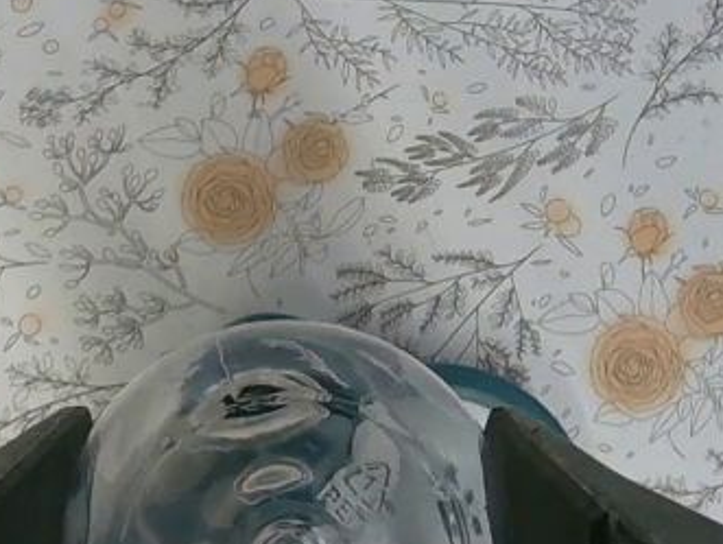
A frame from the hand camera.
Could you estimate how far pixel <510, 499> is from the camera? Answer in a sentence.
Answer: It's 0.135 m away.
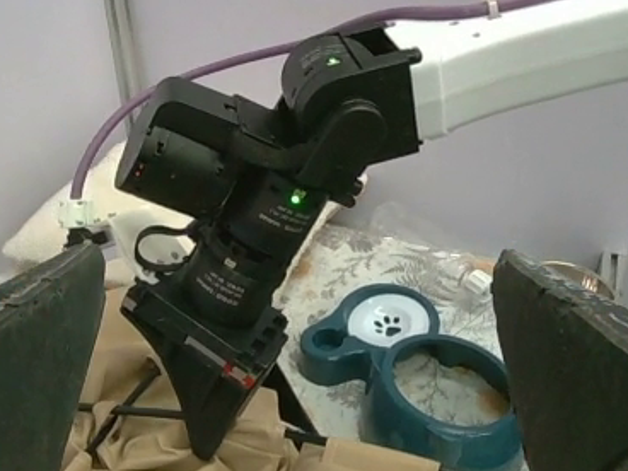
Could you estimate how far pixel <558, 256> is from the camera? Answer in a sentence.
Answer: It's 0.936 m away.
